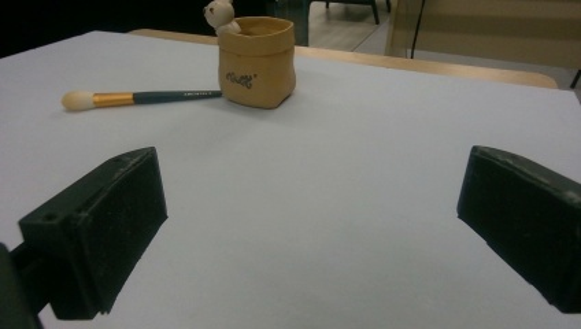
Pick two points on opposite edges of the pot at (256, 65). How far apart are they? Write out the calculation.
True size ≈ 7.6 cm
Edge pixels: (219, 63), (293, 63)
Size in the image = 293 - 219 = 74 px
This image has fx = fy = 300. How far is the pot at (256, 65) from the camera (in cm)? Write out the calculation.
Distance = focal length * true size / size in the image = 300 * 7.6 / 74 = 30.8 cm
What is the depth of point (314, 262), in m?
0.171
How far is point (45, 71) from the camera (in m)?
0.446
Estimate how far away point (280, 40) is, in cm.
28.2
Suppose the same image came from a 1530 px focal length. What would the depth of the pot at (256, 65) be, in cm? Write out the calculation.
Distance = focal length * true size / size in the image = 1530 * 7.6 / 74 = 157.1 cm
